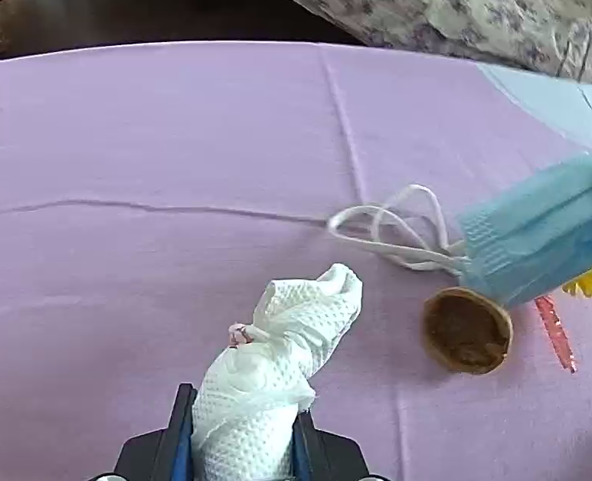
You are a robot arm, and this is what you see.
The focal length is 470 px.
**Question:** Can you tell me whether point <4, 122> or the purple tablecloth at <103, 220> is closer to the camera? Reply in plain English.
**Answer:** Between the purple tablecloth at <103, 220> and point <4, 122>, the nearer to the camera turns out to be the purple tablecloth at <103, 220>.

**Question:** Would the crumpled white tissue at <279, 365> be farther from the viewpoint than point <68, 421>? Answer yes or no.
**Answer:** No

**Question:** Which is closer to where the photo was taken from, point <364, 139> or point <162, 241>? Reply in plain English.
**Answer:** Of point <364, 139> and point <162, 241>, the camera is closer to point <162, 241>.

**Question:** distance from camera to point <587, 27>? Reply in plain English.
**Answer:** The depth of point <587, 27> is 59.8 cm.

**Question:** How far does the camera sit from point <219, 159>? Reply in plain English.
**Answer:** The depth of point <219, 159> is 20.8 cm.

